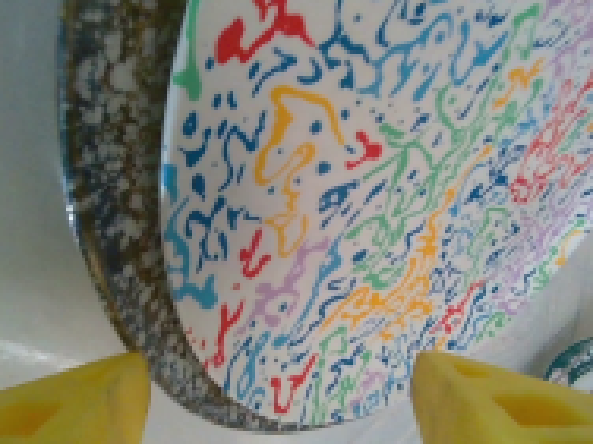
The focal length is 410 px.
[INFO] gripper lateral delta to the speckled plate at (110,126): 2.9 centimeters left.
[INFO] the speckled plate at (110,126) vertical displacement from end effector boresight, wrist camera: 5.6 centimeters up.
